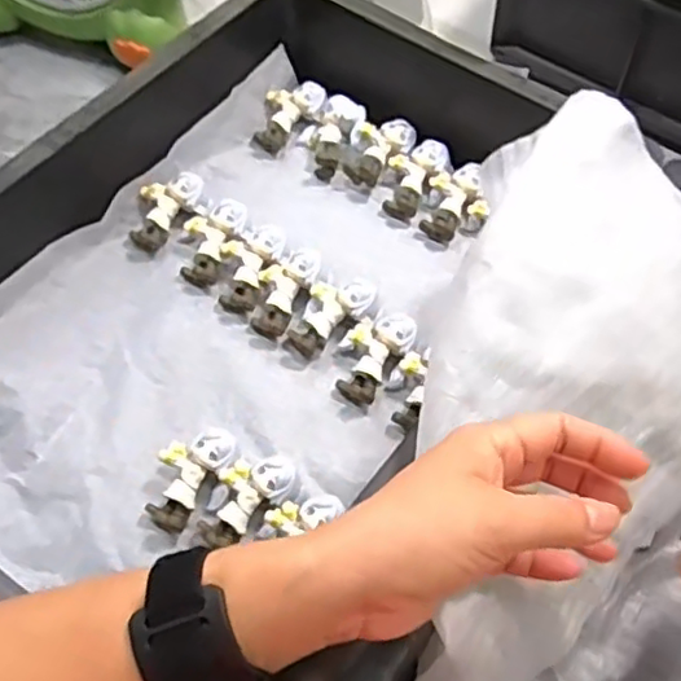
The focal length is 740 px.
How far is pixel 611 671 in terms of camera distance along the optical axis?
0.372 meters

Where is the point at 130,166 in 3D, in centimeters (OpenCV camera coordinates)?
(-13.6, -11.1, 51.0)

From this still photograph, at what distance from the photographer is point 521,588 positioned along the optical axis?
0.340 metres

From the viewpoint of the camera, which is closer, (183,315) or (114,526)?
(114,526)

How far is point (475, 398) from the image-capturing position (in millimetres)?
322

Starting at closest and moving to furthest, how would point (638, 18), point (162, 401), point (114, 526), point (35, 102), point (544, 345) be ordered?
point (544, 345) → point (114, 526) → point (162, 401) → point (638, 18) → point (35, 102)

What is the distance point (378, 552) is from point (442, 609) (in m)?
0.079

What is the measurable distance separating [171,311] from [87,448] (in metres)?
0.105

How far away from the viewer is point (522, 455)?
28.2 centimetres

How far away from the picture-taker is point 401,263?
1.680 feet

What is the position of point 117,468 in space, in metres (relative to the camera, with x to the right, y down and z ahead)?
(-0.129, 0.075, 0.434)

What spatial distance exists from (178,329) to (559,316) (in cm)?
25.2

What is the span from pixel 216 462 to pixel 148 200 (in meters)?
0.211

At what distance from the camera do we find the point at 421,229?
530mm

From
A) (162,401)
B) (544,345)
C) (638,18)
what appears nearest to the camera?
(544,345)

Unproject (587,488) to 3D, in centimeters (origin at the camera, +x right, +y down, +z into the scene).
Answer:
(10.6, 6.4, 30.9)

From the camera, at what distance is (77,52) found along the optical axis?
26.92 inches

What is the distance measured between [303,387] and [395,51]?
251 mm

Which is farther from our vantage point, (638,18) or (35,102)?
(35,102)

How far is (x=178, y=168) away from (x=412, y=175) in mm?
164

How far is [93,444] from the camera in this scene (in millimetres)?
444

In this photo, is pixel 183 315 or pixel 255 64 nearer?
pixel 183 315

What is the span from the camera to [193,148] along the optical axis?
549 millimetres
